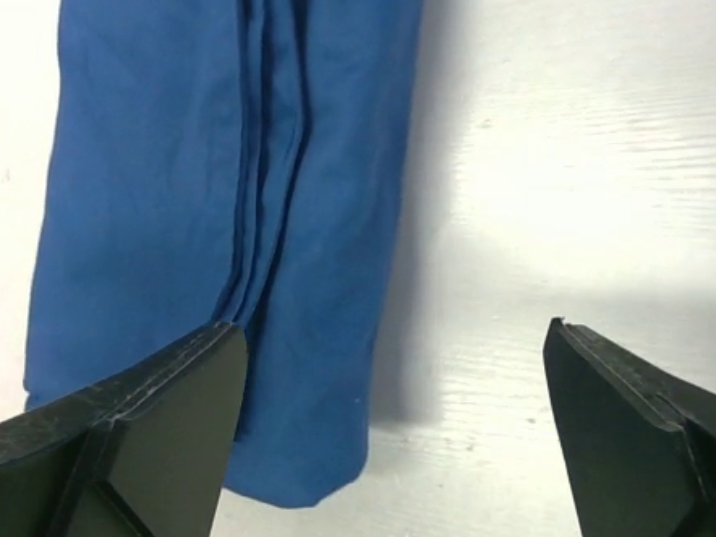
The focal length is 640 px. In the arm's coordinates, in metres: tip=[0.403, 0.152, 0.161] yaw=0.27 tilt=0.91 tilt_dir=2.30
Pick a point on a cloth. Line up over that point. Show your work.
Cloth: at (242, 2)
Going straight down, the gripper lands at: (562, 265)
Offset right in the image ≈ -0.119 m
Offset up in the image ≈ 0.112 m
Image right, in the arm's axes = (cos(yaw), sin(yaw)) = (cos(0.27), sin(0.27)) = (0.964, 0.267)
Image up, in the arm's axes = (-sin(yaw), cos(yaw)) = (-0.267, 0.964)
Move = offset right · image right + offset up · image up = -0.119 · (0.964, 0.267) + 0.112 · (-0.267, 0.964) = (-0.145, 0.076) m
Target = tip + move = (0.403, 0.152) + (-0.145, 0.076) = (0.258, 0.228) m
Length of the move = √((-0.145)² + 0.076²) = 0.164 m
Lined up before moving (within 0.02 m)? 0.164 ≥ 0.02, so no
